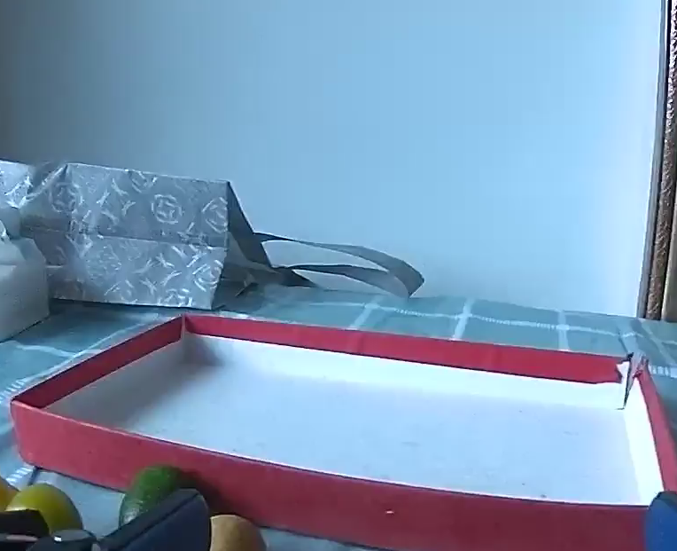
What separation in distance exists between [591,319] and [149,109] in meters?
0.664

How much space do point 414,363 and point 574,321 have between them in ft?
0.819

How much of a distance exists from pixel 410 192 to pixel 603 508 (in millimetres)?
645

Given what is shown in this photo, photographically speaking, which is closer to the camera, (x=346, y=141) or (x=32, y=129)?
(x=346, y=141)

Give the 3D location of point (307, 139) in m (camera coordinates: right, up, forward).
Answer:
(-0.042, 0.178, 0.858)

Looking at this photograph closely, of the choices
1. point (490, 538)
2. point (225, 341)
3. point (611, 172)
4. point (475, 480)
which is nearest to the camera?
point (490, 538)

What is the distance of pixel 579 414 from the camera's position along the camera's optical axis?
1.246ft

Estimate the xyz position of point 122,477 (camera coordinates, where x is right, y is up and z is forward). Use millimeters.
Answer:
(-101, -90, 283)

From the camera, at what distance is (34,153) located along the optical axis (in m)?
0.975

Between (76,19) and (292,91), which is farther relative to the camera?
(76,19)

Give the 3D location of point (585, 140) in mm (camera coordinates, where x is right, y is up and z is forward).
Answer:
(298, 171, 763)

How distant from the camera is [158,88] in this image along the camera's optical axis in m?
0.903

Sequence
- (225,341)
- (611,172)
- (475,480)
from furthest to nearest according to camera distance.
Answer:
1. (611,172)
2. (225,341)
3. (475,480)

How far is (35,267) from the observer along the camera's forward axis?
0.551m

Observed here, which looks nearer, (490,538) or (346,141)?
(490,538)

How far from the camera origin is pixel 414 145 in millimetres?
823

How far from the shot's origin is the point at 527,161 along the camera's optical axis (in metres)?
0.787

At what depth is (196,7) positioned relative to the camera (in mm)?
870

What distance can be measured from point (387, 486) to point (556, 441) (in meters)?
0.148

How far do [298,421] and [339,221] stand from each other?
51.3 cm

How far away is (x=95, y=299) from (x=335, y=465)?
0.355m

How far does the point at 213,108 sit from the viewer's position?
88.6 centimetres

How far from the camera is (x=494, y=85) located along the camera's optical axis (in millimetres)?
783
